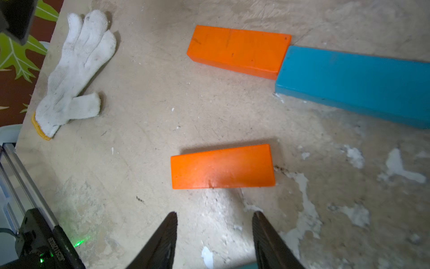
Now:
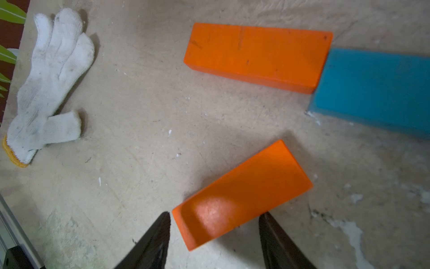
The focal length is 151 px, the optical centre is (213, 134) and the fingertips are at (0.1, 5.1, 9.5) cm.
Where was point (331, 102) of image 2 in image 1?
[286, 83]
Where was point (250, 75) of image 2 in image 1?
[233, 64]
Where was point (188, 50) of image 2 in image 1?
[190, 45]
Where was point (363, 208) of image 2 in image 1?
[309, 162]
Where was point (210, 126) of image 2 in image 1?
[204, 104]
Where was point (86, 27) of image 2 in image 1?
[110, 25]
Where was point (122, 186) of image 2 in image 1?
[131, 154]
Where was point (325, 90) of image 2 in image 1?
[284, 75]
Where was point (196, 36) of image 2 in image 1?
[197, 35]
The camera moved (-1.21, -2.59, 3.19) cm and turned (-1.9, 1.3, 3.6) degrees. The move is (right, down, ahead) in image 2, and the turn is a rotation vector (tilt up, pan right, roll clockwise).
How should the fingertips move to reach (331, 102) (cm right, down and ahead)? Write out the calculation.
Match in image 1: (286, 83)
Lens distortion: small
Corrected for the turn = (286, 83) rotated by (1.9, -1.3, -3.6) degrees = (279, 74)
Shift in x = 279 - 331 = -52 px
Pixels from centre = 279 - 213 = 66 px
Depth = (focal length · move right - pixels from centre · move ahead) / shift = (151 · (-1.21) - 66 · 3.19) / (-52) = (-182.71 - 210.54) / (-52) = -393.25 / (-52) = 7.6 cm
Right of the camera = (x - centre x) · depth / focal length = (331 - 213) · 7.6 / 151 = 5.9 cm
Down from the camera = (y - centre y) · depth / focal length = (102 - 134) · 7.6 / 151 = -1.6 cm
From the fingertips = (right, down, depth) - fingertips = (5.9, -1.6, 7.6) - (0.1, 5.1, 9.5) = (5.8, -6.7, -1.9) cm
Between the fingers? no
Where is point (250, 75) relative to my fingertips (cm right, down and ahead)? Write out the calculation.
Match in image 1: (233, 64)
Lens distortion: small
Corrected for the turn = (233, 64) rotated by (1.9, -1.3, -3.6) degrees = (225, 57)
Shift in x = 225 - 250 = -25 px
Pixels from centre = 225 - 213 = 12 px
Depth = (focal length · move right - pixels from centre · move ahead) / shift = (151 · (-1.21) - 12 · 3.19) / (-25) = (-182.71 - 38.28) / (-25) = -220.99 / (-25) = 8.8 cm
Right of the camera ≈ 2.1 cm
Down from the camera ≈ -3.2 cm
From the fingertips = (right, down, depth) - fingertips = (2.1, -3.2, 8.8) - (0.1, 5.1, 9.5) = (2.0, -8.3, -0.7) cm
Between the fingers? no
